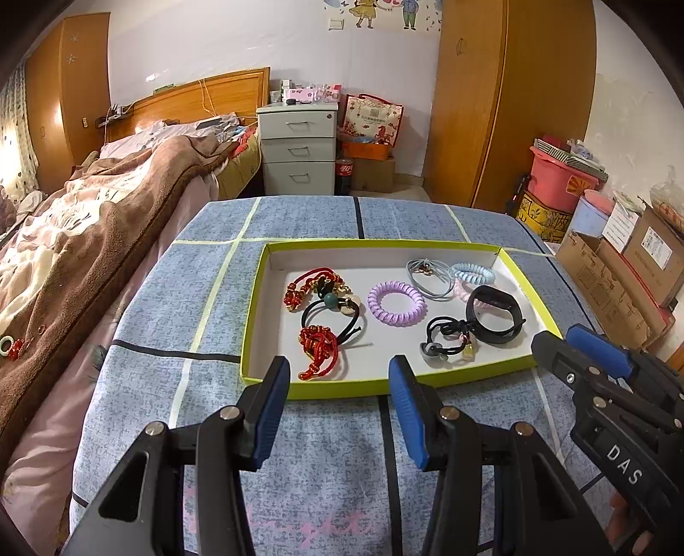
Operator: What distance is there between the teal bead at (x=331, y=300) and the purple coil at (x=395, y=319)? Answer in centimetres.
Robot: approximately 5.9 centimetres
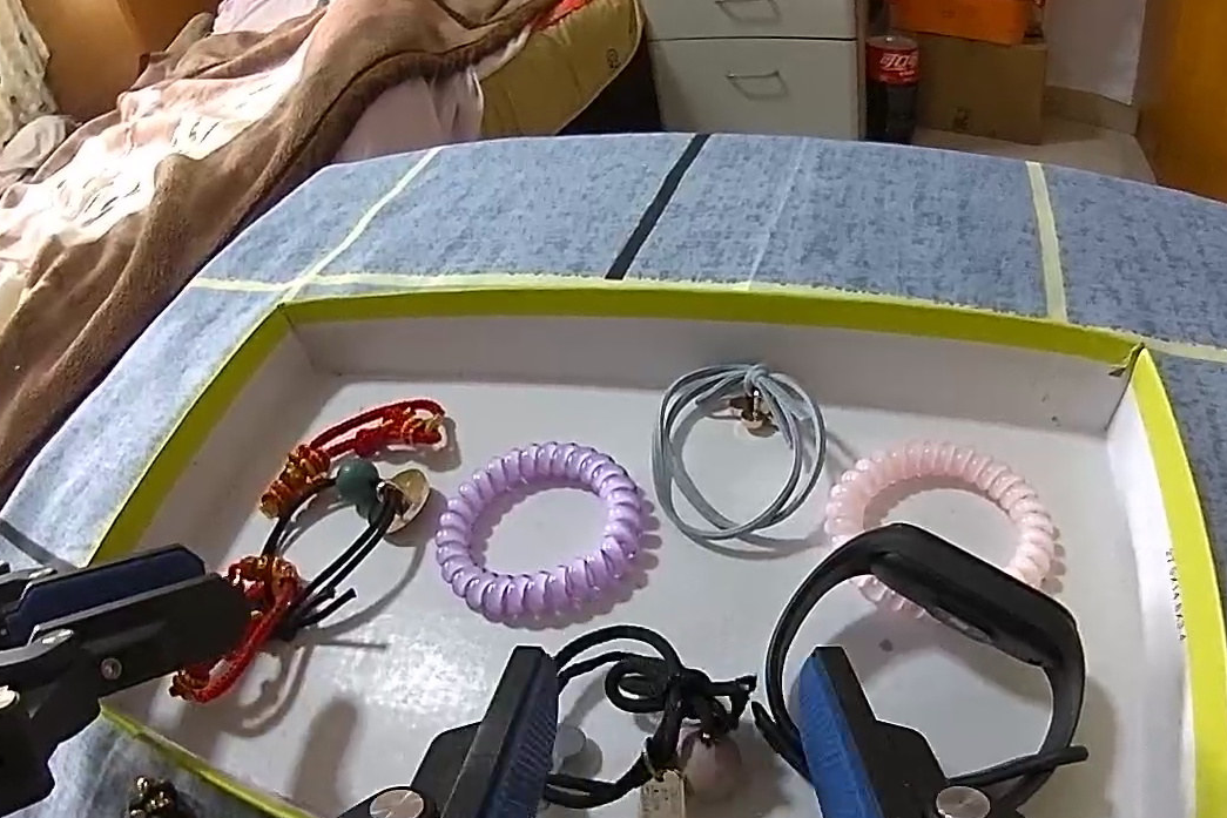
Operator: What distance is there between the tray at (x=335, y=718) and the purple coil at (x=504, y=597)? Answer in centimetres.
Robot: approximately 5.3 centimetres
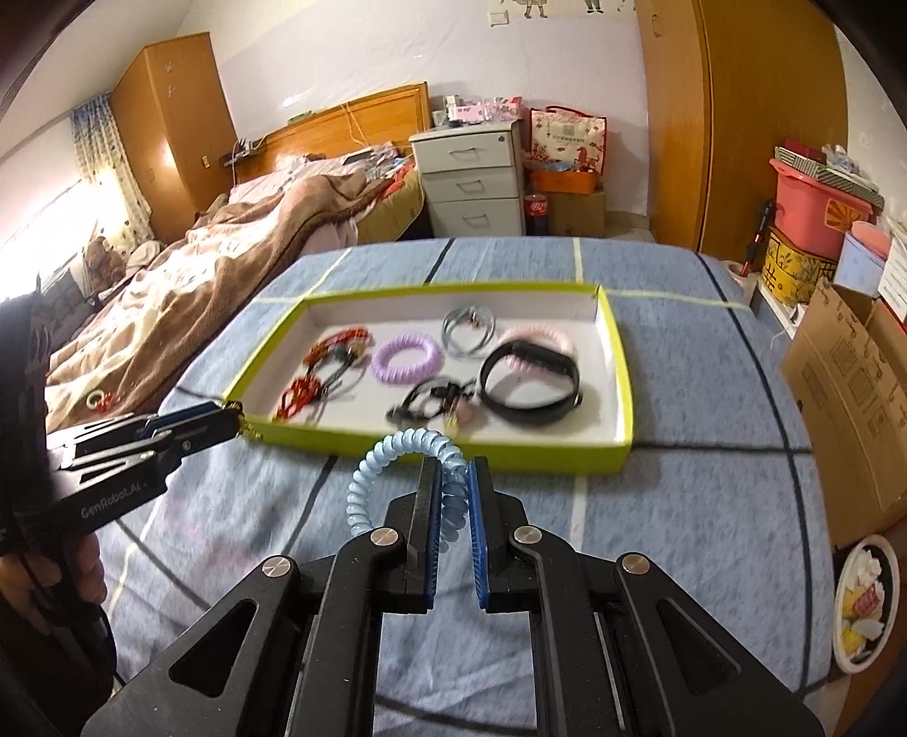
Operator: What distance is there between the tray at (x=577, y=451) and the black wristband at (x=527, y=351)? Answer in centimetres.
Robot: approximately 8.1 centimetres
